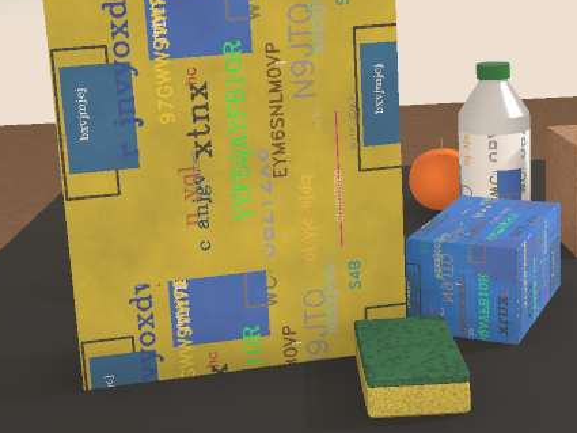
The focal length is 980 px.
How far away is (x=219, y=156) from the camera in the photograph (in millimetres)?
592

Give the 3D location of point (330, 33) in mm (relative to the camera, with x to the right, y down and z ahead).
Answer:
(25, -110, 585)

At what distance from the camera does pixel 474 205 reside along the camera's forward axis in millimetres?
732

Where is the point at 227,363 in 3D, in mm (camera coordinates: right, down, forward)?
(-39, 92, 627)

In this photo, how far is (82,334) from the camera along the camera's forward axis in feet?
1.980

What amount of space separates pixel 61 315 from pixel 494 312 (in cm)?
32.0

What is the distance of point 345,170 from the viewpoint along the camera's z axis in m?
0.609

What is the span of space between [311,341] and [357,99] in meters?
0.158

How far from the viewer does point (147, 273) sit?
0.601 m

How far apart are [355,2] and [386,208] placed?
0.131m

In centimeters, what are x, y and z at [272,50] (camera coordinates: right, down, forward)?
(-1.0, -9.9, 58.1)

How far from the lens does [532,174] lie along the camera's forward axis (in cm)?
108.7

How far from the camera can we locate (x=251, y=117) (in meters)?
0.589

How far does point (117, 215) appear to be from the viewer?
58.9 centimetres

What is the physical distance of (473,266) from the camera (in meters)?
0.644
